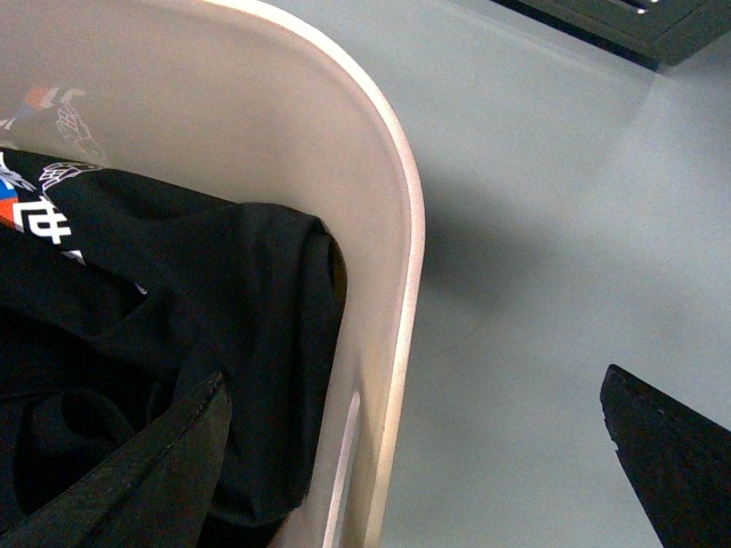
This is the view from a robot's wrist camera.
| the black garment at pixel (232, 285) side relative to gripper (left/right) | left |
| the black garment at pixel (232, 285) along-axis offset from the jaw tips | 11.3 cm |
